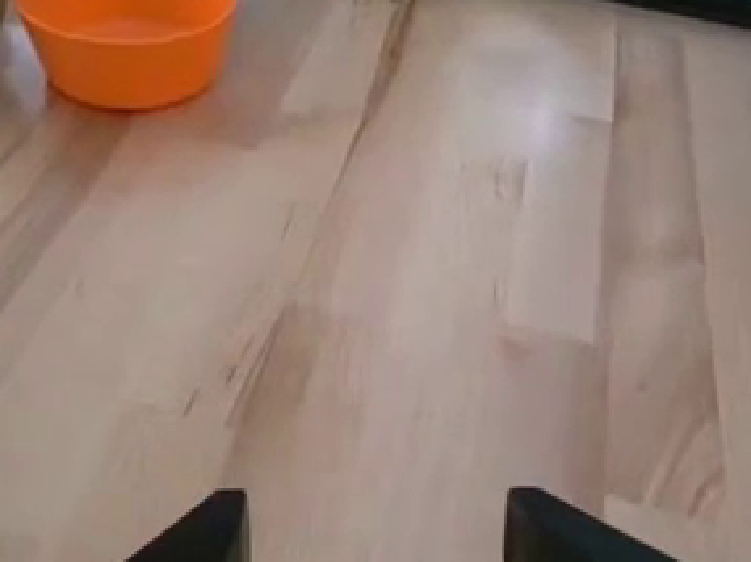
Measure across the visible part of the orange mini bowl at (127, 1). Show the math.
Real size ≈ 10.6 cm
Edges: (24, 24), (229, 24)
Size in pixels = 229 − 24 = 205 px
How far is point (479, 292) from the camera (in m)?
0.393
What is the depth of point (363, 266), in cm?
39.7
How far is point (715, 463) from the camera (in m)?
0.339
